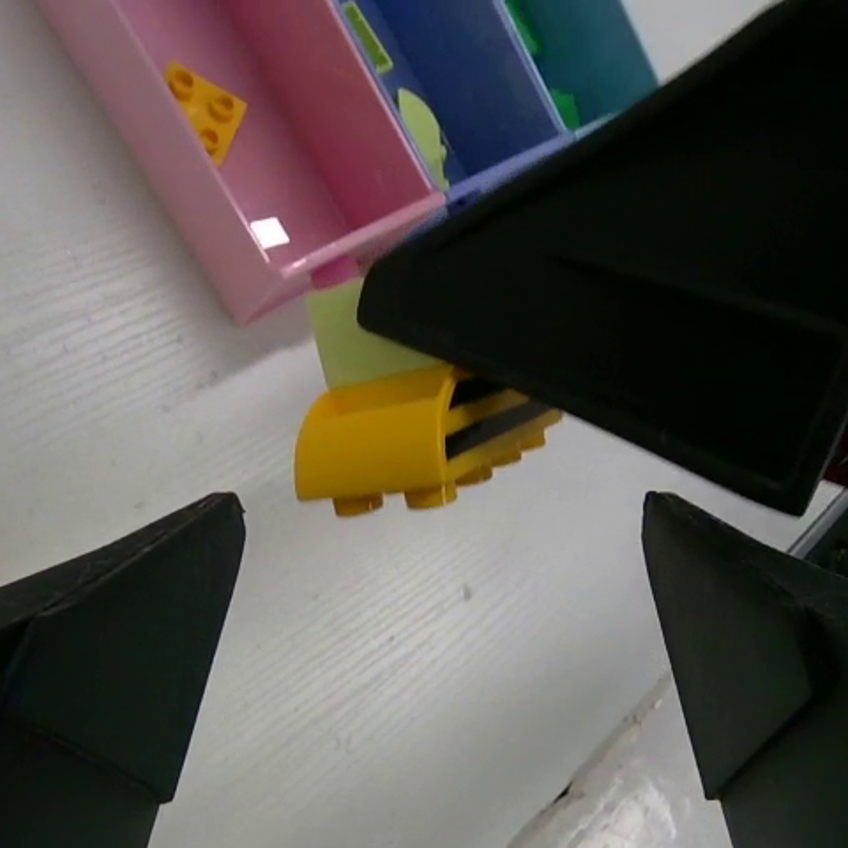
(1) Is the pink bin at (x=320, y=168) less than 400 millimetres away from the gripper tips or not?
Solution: Yes
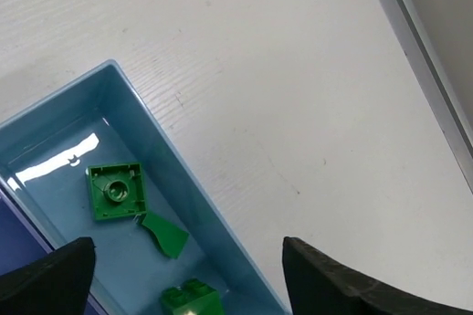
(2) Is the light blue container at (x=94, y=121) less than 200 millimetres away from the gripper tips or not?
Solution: Yes
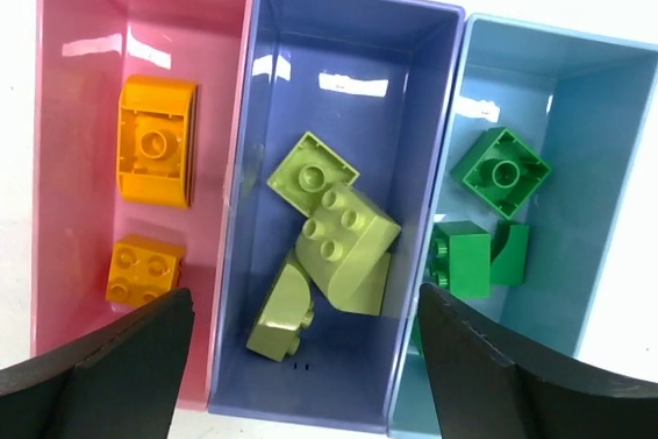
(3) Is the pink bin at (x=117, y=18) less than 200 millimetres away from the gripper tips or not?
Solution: Yes
